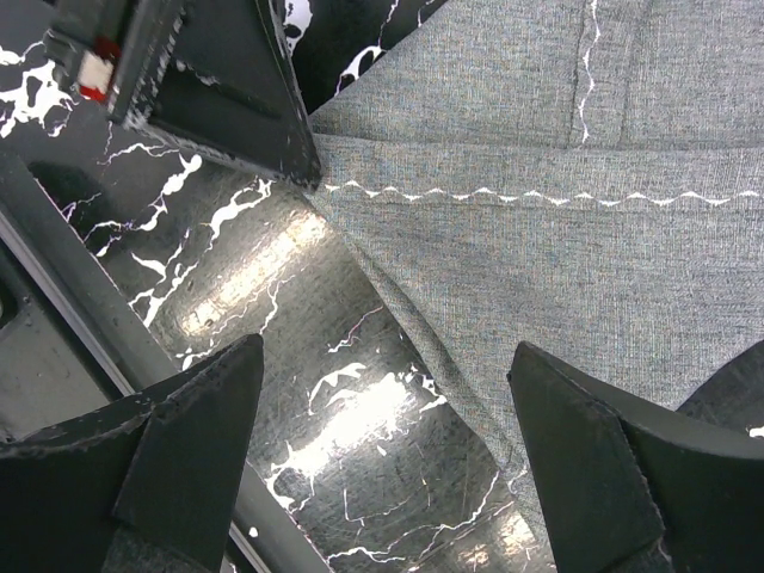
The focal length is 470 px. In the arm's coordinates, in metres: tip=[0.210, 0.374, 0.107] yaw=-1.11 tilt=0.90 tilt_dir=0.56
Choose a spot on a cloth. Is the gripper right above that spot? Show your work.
Cloth: pixel (544, 166)
Going straight down, the gripper lands at: (405, 334)
Offset right in the picture ≈ 0.066 m
Offset up in the picture ≈ 0.078 m
Picture right, in the arm's axes = (cos(yaw), sin(yaw)) = (cos(-1.11), sin(-1.11)) = (0.445, -0.896)
Picture up, in the arm's axes = (-sin(yaw), cos(yaw)) = (0.896, 0.445)
Move = offset right × picture right + offset up × picture up = 0.066 × (0.445, -0.896) + 0.078 × (0.896, 0.445) = (0.099, -0.024) m
New position = tip + move = (0.210, 0.374) + (0.099, -0.024) = (0.309, 0.350) m
Distance to move = √(0.099² + (-0.024)²) = 0.102 m
Lined up (within 0.02 m)? 0.102 ≥ 0.02, so no
